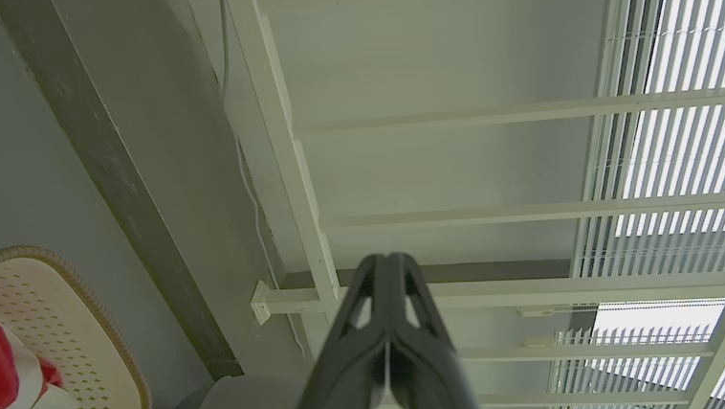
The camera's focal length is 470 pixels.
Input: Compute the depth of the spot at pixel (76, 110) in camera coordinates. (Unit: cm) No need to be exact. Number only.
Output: 61
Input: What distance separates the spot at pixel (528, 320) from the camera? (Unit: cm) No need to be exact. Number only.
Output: 115
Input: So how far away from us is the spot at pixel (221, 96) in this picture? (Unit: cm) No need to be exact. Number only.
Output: 95
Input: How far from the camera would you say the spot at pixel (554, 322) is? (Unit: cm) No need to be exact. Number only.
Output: 113
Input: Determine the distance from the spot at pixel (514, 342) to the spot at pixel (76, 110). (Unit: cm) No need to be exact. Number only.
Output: 108
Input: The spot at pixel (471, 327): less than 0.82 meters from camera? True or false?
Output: false
